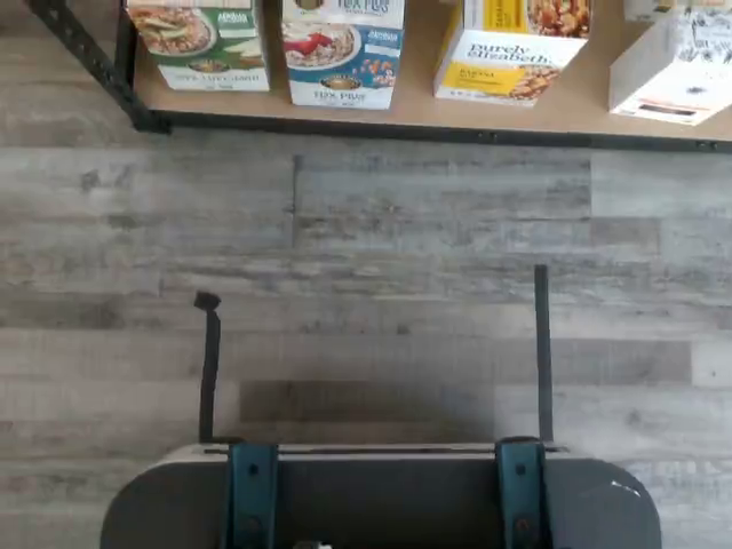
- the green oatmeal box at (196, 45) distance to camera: 754 mm
